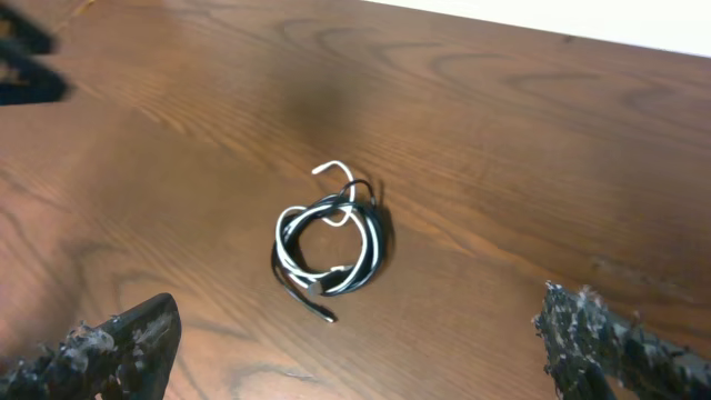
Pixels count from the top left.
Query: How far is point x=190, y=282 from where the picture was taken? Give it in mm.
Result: Its depth is about 429 mm.
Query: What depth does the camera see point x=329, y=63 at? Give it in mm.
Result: 554 mm or so.
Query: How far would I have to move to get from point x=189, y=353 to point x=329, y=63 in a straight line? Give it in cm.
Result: Estimated: 43.4 cm.
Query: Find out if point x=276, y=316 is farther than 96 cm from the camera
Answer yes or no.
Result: no
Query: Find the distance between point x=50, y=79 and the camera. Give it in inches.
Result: 8.1 in, roughly.
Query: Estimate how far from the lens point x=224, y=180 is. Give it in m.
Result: 0.489 m.
